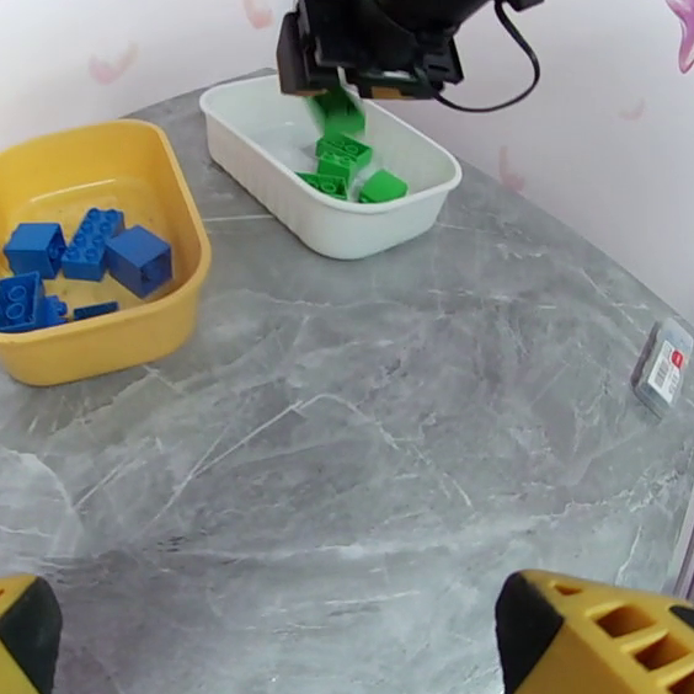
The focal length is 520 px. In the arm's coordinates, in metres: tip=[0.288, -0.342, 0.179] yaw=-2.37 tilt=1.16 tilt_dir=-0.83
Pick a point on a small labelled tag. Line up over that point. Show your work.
Small labelled tag: pixel (665, 366)
Where the gripper would land: (253, 667)
Gap right in the image ≈ 0.348 m
Gap up in the image ≈ 0.196 m
Image right, in the arm's axes = (cos(yaw), sin(yaw)) = (cos(-2.37), sin(-2.37)) = (-0.717, -0.697)
Image up, in the arm's axes = (-sin(yaw), cos(yaw)) = (0.697, -0.717)
Move = gap right × image right + gap up × image up = 0.348 × (-0.717, -0.697) + 0.196 × (0.697, -0.717) = (-0.113, -0.383) m
Target = tip + move = (0.288, -0.342) + (-0.113, -0.383) = (0.175, -0.725) m
Length of the move = √((-0.113)² + (-0.383)²) = 0.399 m
Lined up already (within 0.02 m)? 0.399 ≥ 0.02, so no
